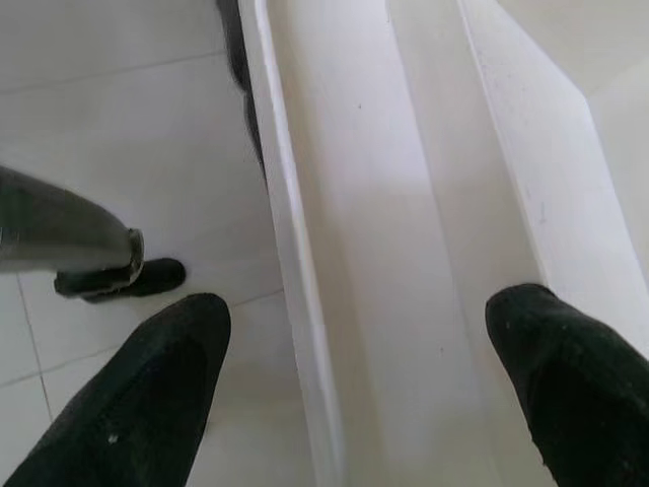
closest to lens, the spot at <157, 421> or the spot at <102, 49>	the spot at <157, 421>
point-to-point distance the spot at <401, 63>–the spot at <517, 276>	4.3in
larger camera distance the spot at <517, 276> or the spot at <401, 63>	the spot at <401, 63>
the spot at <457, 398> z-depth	5.6in
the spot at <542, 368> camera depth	3.0in
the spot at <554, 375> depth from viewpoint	2.9in
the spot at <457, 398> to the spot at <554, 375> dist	3.0in
